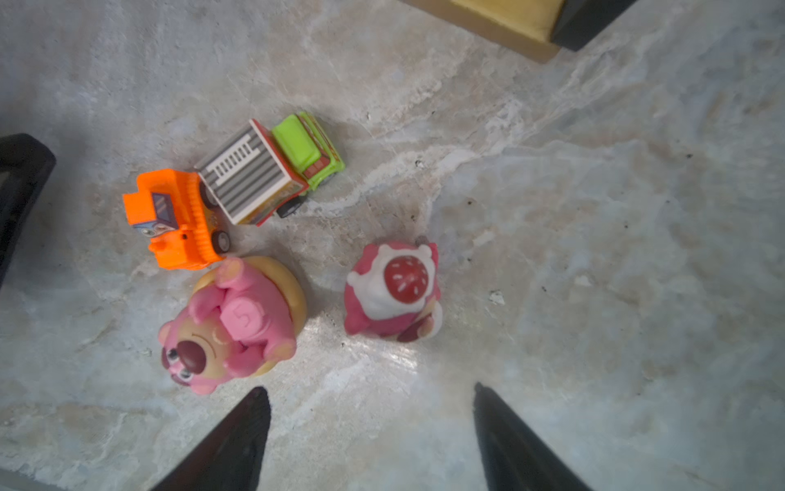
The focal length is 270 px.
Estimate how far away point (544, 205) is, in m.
0.135
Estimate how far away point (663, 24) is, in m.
0.125
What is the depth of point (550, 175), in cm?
13.4
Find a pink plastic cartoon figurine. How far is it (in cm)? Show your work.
Pixel: (235, 329)
Endpoints: (203, 276), (259, 374)
Size in the image = sqrt((259 - 203)**2 + (374 - 276)**2) = 113 px
Physical size ~ 4.8 cm
Distance from the camera = focal length * physical size / size in the image = 270 * 4.8 / 113 = 11.5 cm
